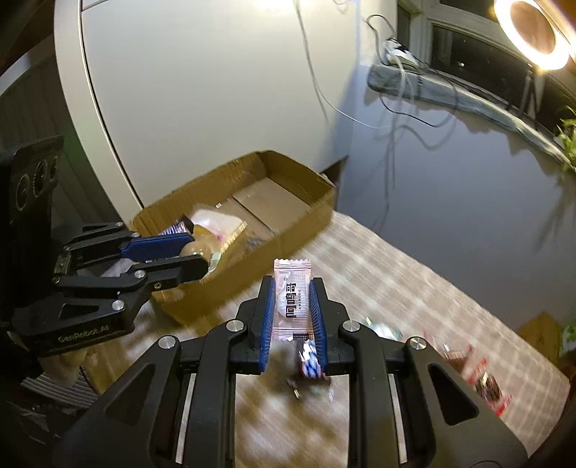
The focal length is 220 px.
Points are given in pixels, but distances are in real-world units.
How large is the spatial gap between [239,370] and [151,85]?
0.337 m

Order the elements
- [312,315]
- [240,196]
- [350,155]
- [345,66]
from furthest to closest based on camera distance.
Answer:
[350,155]
[345,66]
[240,196]
[312,315]

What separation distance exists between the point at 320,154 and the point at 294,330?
56.2 centimetres

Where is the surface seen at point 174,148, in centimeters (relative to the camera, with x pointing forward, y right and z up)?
(30.1, -18.1, 12.4)

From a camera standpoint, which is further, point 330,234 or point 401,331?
point 330,234

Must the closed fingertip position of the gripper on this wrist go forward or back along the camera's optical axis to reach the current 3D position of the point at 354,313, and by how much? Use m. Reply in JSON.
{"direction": "forward", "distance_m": 0.098}

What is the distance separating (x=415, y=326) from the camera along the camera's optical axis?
0.206 m

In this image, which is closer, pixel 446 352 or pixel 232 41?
pixel 446 352

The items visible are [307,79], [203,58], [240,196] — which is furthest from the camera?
[307,79]

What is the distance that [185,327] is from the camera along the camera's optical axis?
218mm

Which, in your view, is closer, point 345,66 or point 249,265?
point 249,265

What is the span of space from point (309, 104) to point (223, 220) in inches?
14.08

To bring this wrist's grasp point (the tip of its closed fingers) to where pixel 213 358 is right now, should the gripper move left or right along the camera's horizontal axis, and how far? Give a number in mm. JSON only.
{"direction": "left", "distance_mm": 26}

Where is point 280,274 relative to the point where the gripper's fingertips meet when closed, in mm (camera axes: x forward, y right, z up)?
(-1, -6, 8)

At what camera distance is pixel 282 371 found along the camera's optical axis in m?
0.187

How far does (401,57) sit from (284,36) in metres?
0.407

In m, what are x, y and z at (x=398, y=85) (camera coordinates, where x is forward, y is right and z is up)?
(0.441, 0.287, 0.369)

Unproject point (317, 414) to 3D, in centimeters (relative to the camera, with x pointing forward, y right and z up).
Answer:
(15.3, 2.7, -18.0)

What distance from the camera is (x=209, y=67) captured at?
0.263 meters

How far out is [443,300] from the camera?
22.1 centimetres

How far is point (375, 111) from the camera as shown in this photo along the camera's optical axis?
0.556m

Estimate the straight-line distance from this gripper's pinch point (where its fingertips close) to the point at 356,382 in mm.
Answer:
80

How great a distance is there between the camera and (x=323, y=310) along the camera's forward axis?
0.088m

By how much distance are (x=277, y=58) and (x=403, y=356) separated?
0.461 m

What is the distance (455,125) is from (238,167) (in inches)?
21.05

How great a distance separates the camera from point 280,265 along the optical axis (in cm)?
13.2

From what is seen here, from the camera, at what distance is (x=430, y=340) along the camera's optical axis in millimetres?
190
